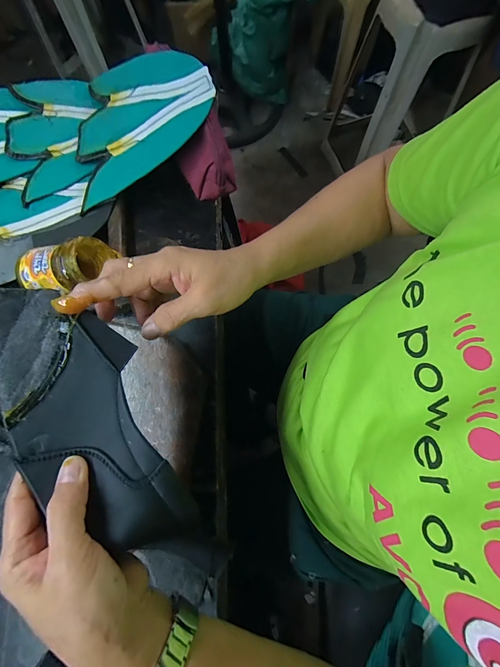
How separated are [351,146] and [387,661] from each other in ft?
4.947

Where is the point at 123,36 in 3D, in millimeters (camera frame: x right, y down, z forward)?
(-587, -1382, 1454)

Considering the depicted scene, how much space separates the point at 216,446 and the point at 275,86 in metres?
1.486

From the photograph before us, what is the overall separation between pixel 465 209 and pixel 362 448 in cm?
19.4

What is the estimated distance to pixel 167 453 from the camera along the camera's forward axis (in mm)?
329

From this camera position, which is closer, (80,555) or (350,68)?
(80,555)

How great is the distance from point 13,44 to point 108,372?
7.021ft

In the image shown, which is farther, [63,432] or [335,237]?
[335,237]

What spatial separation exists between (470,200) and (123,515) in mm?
309

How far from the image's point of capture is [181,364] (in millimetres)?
360

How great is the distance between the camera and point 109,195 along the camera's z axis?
15.64 inches

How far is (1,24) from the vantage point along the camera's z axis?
4.895 ft

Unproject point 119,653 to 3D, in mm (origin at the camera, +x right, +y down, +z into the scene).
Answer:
(-73, 179, 175)

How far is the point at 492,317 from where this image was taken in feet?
0.576

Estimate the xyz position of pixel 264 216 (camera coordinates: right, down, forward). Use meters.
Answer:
(0.052, -0.425, 1.141)

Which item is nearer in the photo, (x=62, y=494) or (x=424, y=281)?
(x=62, y=494)

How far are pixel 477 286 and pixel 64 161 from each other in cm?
49.1

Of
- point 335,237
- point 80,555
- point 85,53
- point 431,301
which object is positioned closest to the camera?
point 80,555

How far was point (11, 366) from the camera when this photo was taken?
0.216 metres

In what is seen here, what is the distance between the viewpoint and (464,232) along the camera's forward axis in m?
0.204

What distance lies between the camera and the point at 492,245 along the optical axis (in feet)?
0.584

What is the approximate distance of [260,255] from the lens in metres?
0.271

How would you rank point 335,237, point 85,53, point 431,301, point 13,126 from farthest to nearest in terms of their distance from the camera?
point 85,53 > point 13,126 > point 335,237 > point 431,301
